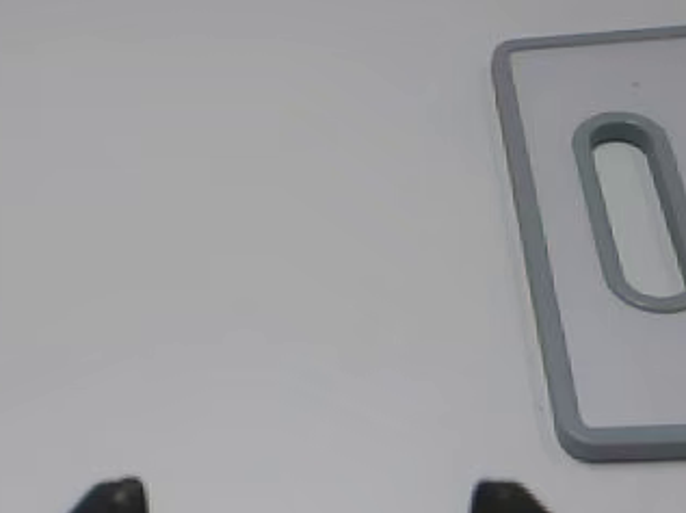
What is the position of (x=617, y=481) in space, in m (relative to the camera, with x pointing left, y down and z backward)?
(-0.096, 0.079, -0.376)

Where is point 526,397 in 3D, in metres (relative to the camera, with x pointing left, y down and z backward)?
(-0.068, 0.053, -0.400)

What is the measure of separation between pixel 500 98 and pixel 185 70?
159mm

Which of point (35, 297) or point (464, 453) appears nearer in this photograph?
point (464, 453)

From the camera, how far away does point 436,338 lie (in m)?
0.420

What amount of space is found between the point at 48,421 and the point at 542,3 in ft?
1.060

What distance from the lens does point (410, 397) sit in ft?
1.322

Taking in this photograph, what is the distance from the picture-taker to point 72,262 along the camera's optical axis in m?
0.458

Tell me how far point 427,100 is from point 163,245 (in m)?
0.146

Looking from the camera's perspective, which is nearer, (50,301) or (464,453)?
(464,453)

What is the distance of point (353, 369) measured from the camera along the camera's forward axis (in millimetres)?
413

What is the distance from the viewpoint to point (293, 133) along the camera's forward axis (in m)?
0.502

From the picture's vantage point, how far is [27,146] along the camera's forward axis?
51.0 centimetres

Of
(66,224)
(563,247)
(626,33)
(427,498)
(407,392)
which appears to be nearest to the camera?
(427,498)

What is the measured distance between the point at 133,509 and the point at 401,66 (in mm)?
440

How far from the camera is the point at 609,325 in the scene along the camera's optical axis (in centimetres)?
41.2

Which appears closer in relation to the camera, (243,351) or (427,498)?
(427,498)

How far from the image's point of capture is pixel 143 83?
1.752 feet

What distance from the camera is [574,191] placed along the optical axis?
1.506 ft

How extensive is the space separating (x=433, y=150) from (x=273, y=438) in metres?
0.164

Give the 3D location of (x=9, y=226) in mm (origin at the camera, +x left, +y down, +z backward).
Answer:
(151, -14, -475)

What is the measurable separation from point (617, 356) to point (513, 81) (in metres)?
0.160

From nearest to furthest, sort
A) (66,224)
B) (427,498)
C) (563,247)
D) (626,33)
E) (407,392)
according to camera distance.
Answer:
(427,498) → (407,392) → (563,247) → (66,224) → (626,33)
